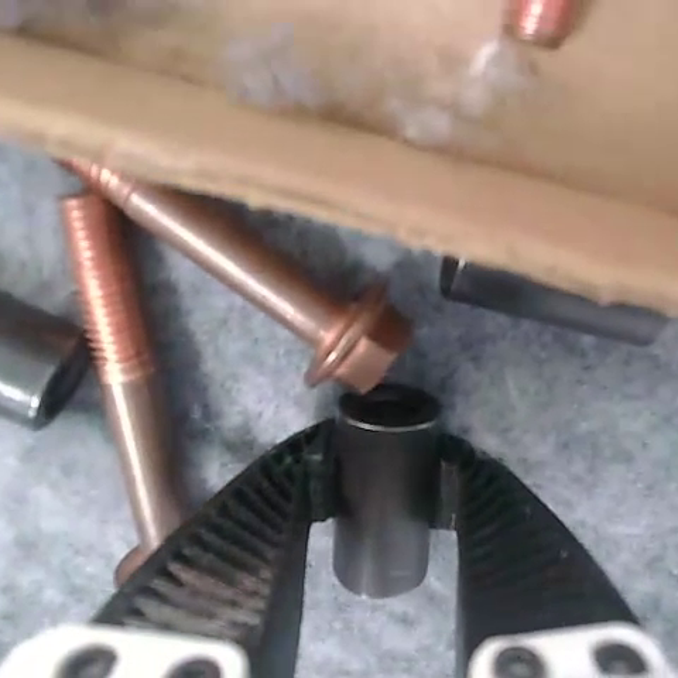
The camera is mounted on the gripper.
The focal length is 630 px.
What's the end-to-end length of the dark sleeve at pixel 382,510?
3.9 cm.
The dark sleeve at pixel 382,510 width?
1.8 cm.
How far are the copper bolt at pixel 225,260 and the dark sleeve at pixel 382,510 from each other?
4.9 cm.
